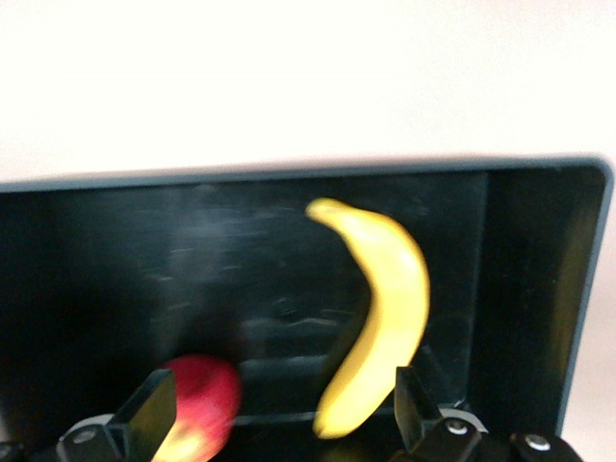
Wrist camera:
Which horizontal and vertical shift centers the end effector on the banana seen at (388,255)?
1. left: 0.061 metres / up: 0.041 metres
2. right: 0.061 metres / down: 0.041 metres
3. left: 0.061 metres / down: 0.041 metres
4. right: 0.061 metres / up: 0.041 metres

4

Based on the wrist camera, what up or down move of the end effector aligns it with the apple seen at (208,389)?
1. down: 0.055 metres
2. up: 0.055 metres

1

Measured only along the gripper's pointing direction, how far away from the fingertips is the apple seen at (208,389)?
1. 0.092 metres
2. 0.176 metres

1

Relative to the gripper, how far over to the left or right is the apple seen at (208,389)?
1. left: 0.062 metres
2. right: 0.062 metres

1

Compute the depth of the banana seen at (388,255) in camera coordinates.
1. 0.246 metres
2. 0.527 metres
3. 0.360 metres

1

